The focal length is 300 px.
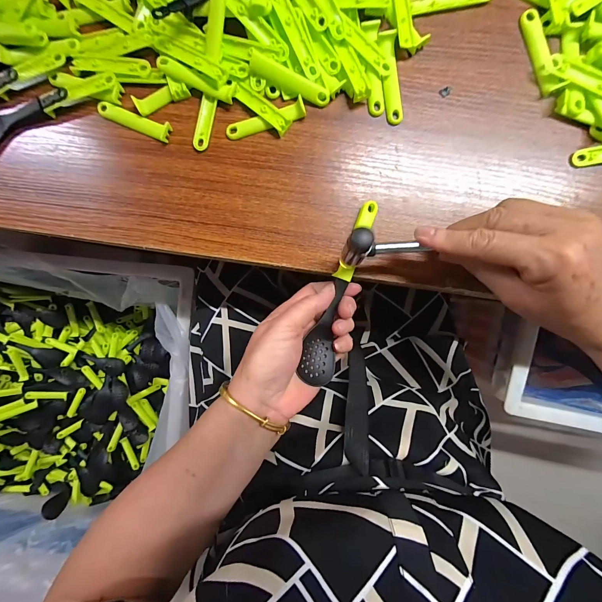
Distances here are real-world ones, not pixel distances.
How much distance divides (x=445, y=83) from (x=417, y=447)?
355mm

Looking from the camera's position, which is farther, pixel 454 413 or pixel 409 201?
pixel 454 413

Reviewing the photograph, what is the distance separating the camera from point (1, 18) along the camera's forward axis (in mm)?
285

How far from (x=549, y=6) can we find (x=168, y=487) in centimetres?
51.7

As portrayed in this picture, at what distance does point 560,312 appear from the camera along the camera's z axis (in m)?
0.214

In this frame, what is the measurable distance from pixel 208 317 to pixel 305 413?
19.9 centimetres

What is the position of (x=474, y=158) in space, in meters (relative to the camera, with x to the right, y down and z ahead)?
(0.162, -0.133, 0.283)

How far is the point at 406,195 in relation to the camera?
11.27 inches

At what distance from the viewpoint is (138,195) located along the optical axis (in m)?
0.297

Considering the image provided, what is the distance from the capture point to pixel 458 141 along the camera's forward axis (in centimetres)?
28.2

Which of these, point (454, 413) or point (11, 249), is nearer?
point (454, 413)

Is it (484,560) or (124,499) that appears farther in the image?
(124,499)

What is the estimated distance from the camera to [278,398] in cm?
24.7

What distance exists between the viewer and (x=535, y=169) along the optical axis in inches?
11.11

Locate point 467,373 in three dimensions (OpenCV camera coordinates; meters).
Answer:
(0.240, 0.105, 0.438)

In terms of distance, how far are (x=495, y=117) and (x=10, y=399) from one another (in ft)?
3.433

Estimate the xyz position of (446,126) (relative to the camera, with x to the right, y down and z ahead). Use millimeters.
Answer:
(135, -162, 281)

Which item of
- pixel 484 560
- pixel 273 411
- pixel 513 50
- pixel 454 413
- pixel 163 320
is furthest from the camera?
pixel 163 320

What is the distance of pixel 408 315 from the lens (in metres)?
0.421

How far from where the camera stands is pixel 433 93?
0.281m

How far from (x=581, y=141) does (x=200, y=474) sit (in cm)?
44.1

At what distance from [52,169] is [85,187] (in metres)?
0.037

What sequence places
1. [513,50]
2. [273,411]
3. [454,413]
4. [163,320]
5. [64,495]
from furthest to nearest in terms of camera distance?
1. [64,495]
2. [163,320]
3. [454,413]
4. [513,50]
5. [273,411]
